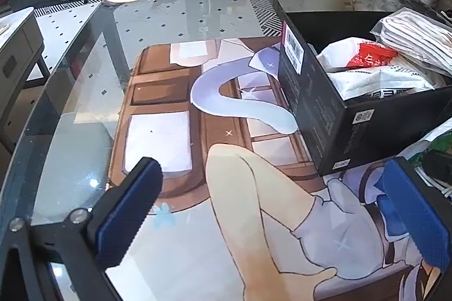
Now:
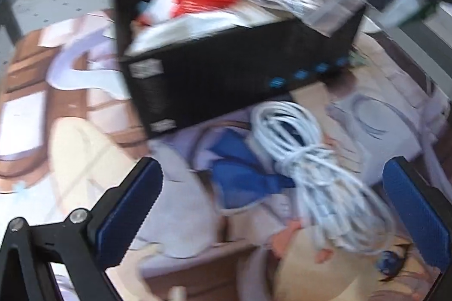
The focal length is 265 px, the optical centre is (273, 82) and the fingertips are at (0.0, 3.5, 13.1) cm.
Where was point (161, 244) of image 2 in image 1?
[335, 268]
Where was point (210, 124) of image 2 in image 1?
[374, 165]
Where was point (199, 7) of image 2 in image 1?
[374, 61]
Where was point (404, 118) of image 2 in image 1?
out of view
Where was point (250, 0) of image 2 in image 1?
[410, 59]
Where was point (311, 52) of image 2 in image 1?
out of view
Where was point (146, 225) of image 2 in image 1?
[321, 252]
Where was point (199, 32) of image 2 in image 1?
[390, 88]
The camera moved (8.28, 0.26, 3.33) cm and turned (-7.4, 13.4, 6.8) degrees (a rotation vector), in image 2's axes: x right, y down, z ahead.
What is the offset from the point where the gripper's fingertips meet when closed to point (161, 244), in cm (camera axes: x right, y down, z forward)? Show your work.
In image 1: (335, 268)
Lens distortion: too large to triangulate
Estimated depth ≈ 12.0 cm
Right of the camera ≈ -6.4 cm
Down from the camera ≈ 9.2 cm
From the fingertips = (right, down, depth) − fingertips = (-6.4, 9.2, 12.0) − (0.0, 3.5, 13.1) = (-6.4, 5.7, -1.1) cm
Is that point where the fingertips would close? no
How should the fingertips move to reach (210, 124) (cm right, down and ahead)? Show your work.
In image 1: (374, 165)
Lens distortion: too large to triangulate
Estimated depth ≈ 18.3 cm
Right of the camera ≈ -4.5 cm
Down from the camera ≈ 3.0 cm
From the fingertips = (right, down, depth) − fingertips = (-4.5, 3.0, 18.3) − (0.0, 3.5, 13.1) = (-4.5, -0.5, 5.2) cm
Is that point where the fingertips would close? no
